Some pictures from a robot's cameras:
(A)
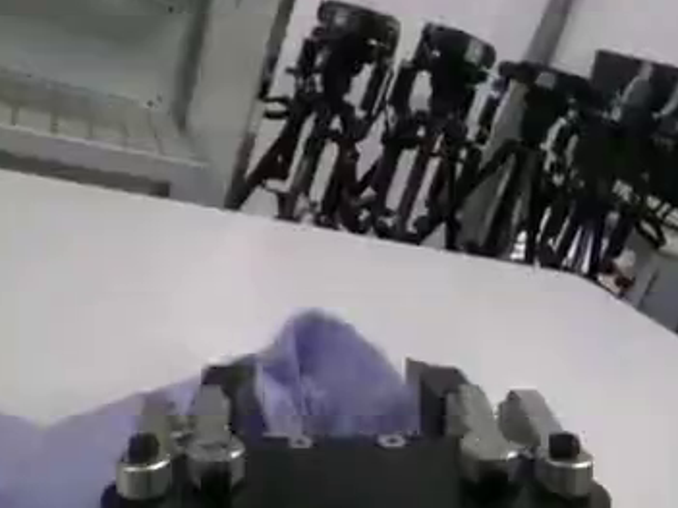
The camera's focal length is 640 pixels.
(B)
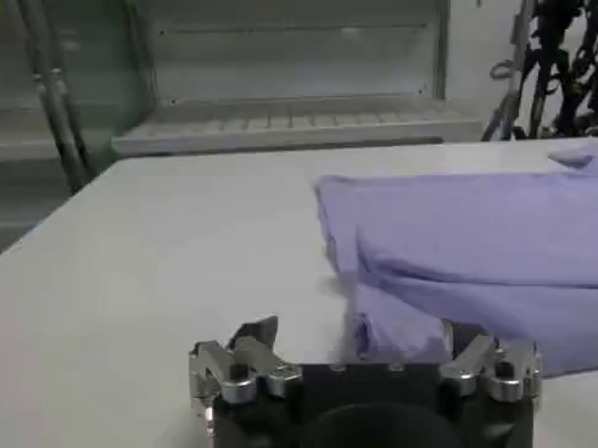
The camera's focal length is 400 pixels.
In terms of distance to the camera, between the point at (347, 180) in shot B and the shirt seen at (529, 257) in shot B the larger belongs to the point at (347, 180) in shot B.
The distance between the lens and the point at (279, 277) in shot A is fifty-four centimetres.
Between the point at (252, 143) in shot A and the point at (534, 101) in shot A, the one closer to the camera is the point at (252, 143) in shot A.
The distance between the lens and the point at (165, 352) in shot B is twenty-five centimetres.
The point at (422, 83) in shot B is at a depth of one hundred twenty-eight centimetres.
